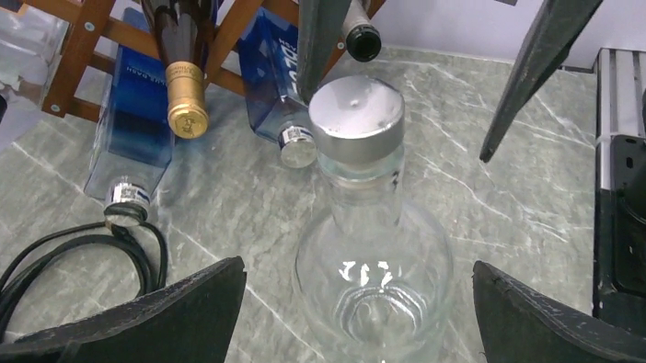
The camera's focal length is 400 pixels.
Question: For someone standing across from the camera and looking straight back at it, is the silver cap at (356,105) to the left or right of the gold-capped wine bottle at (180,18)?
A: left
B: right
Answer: A

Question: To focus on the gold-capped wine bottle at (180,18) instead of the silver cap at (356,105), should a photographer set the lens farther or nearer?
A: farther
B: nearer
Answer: A

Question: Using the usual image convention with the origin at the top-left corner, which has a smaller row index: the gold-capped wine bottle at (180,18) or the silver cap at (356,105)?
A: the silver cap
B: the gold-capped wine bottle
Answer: B

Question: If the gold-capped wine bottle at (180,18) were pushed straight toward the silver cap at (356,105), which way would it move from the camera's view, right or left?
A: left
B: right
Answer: B

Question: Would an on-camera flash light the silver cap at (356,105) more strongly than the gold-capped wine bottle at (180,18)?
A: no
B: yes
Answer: B

